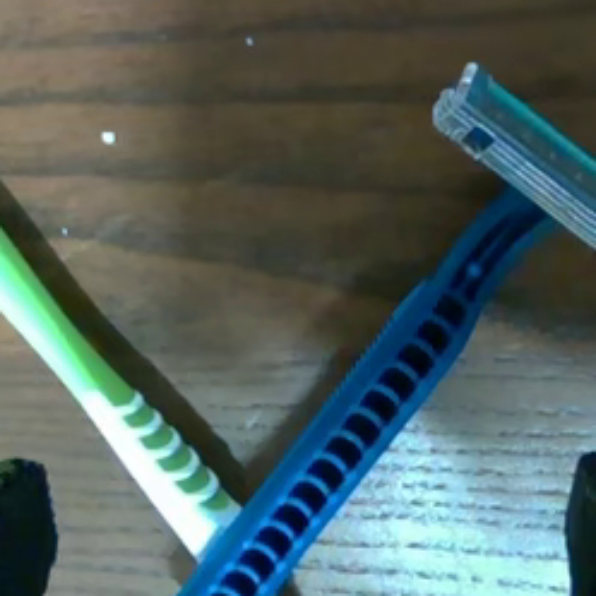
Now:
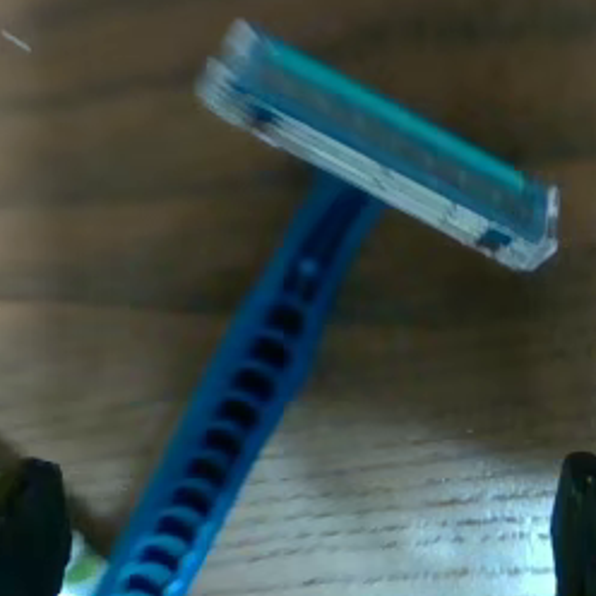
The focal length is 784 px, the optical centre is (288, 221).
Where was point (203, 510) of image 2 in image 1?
[348, 460]
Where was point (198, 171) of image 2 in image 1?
[386, 175]
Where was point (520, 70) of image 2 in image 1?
out of view
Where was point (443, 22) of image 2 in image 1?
out of view
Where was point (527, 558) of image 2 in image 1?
out of view
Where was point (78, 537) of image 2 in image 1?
[216, 472]
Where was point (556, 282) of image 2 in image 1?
out of view
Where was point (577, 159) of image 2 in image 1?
out of view
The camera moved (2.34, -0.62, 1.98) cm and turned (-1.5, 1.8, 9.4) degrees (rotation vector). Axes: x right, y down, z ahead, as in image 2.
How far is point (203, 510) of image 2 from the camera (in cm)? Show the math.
Match in image 1: (348, 460)
Lens distortion: small
Without the rotation = (348, 460) rotated by (1.5, -1.8, -9.4) degrees = (359, 426)
Disparity in x = 359 − 203 = 156 px
Pixels from centre = 359 − 288 = 71 px
Depth = (focal length × move right − pixels from centre × move ahead) / disparity = (784 × 2.34 − 71 × 1.98) / 156 = (1834.56 − 140.58) / 156 = 1693.98 / 156 = 10.9 cm
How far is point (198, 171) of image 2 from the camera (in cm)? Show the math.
Match in image 1: (386, 175)
Lens distortion: small
Without the rotation = (386, 175) rotated by (1.5, -1.8, -9.4) degrees = (351, 141)
Disparity in x = 351 − 198 = 153 px
Pixels from centre = 351 − 288 = 63 px
Depth = (focal length × move right − pixels from centre × move ahead) / disparity = (784 × 2.34 − 63 × 1.98) / 153 = (1834.56 − 124.74) / 153 = 1709.82 / 153 = 11.2 cm
